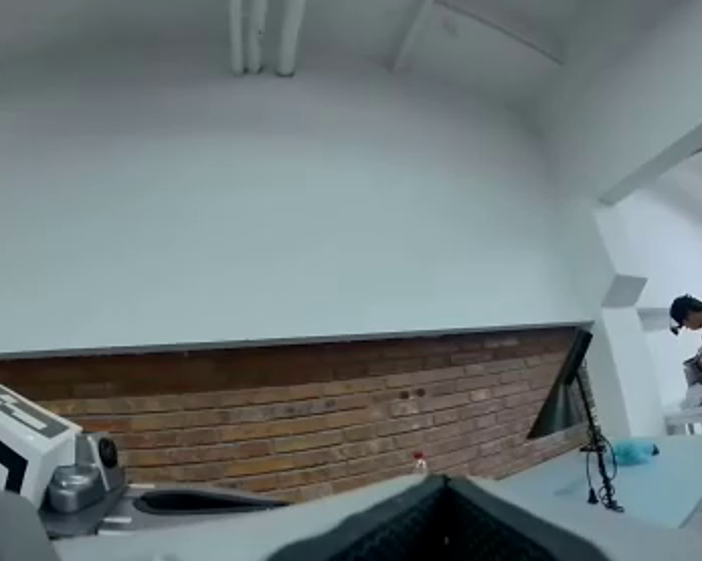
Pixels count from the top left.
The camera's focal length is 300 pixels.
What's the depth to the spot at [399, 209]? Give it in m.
1.31
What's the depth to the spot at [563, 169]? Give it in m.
1.66
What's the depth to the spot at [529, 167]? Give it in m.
1.70
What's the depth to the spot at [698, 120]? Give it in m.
0.79
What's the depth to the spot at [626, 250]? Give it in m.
1.30
